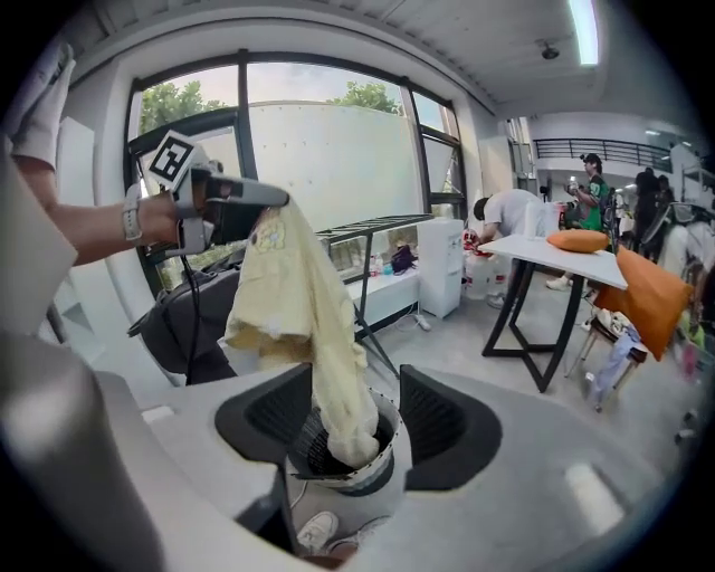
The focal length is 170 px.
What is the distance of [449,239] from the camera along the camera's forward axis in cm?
110.6

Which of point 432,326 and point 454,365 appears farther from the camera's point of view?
point 432,326

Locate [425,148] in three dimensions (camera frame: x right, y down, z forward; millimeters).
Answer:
(771, -1467, 1448)

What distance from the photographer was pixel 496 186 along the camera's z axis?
154.4 centimetres

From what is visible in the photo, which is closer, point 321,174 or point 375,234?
point 321,174

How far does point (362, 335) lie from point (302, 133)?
166.0 centimetres

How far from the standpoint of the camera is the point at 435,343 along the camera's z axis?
1.119m

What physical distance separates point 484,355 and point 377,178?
1666mm

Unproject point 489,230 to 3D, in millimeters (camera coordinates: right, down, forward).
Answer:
(1141, -447, 1154)

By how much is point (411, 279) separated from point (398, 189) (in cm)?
93.0

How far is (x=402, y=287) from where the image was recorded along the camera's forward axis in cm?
137.9

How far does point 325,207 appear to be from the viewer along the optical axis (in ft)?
4.198

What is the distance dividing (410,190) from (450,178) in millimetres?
937

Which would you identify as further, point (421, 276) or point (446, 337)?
point (421, 276)

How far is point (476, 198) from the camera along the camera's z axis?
1836mm

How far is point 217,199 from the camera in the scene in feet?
0.499

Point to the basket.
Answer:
[374, 473]

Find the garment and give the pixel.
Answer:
[304,298]

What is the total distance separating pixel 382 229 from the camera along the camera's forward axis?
577 mm
